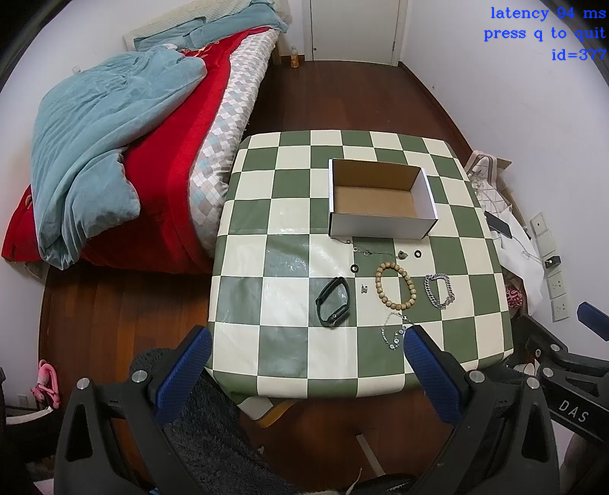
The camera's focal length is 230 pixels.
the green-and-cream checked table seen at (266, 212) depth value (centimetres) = 42.1
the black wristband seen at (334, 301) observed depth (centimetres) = 35.3
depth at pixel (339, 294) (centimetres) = 35.8
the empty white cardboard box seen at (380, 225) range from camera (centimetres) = 35.9
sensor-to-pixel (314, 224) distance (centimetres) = 40.8
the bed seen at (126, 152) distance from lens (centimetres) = 45.4
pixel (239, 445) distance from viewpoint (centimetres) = 22.6
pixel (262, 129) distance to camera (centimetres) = 116.3
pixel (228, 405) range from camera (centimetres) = 29.4
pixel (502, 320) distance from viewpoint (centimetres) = 31.8
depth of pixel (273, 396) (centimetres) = 30.6
